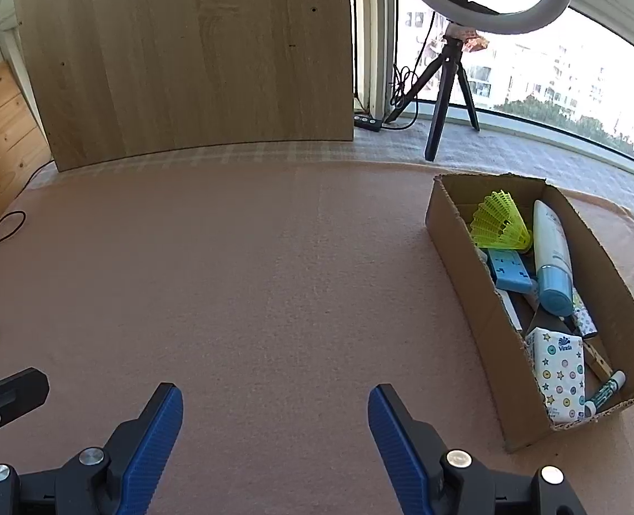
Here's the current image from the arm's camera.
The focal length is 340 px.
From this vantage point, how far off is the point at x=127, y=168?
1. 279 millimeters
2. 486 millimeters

2

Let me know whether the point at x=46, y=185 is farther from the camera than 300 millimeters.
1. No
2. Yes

2

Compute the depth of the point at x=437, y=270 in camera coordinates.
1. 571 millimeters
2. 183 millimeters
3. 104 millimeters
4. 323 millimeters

4

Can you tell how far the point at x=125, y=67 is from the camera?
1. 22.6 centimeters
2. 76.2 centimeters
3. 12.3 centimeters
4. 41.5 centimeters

4

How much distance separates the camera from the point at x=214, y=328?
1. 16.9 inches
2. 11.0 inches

2

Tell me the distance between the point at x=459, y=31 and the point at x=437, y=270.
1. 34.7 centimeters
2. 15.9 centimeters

1

